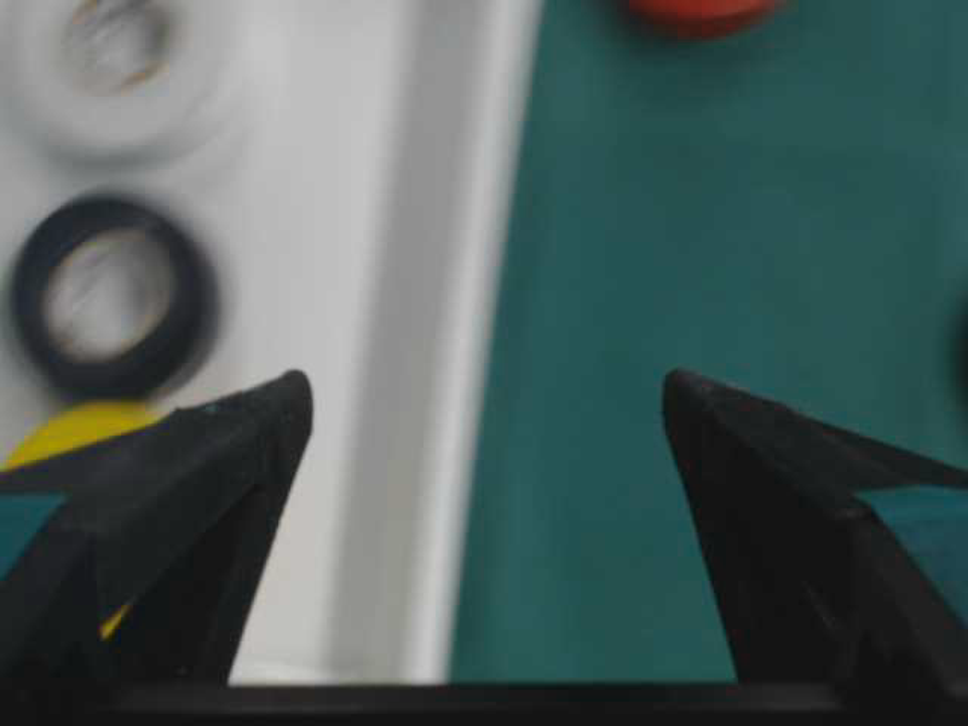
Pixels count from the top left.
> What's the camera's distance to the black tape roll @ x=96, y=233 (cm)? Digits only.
31.4
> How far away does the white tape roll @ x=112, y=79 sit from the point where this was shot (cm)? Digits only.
34.0
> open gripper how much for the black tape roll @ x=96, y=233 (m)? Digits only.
0.064
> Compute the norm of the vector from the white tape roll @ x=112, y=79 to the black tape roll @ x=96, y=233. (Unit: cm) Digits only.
6.4
